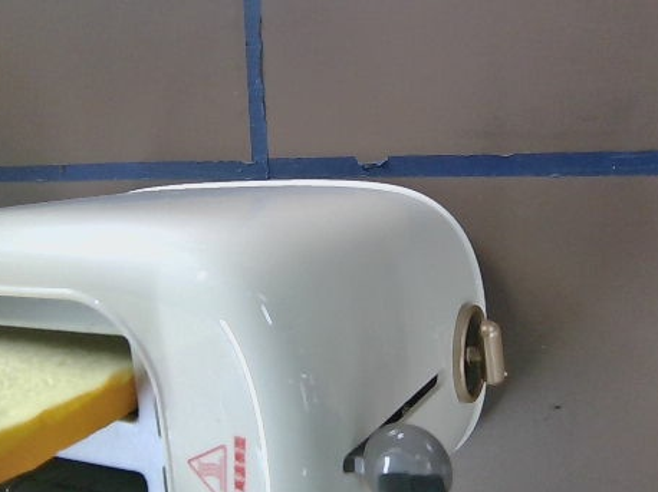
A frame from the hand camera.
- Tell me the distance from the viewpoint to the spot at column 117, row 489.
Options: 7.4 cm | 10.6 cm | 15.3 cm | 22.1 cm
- 22.1 cm
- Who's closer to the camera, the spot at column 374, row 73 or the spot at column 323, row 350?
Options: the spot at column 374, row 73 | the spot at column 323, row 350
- the spot at column 323, row 350
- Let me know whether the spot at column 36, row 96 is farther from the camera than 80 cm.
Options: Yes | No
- No
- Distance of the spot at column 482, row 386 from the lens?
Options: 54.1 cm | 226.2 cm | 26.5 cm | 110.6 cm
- 26.5 cm
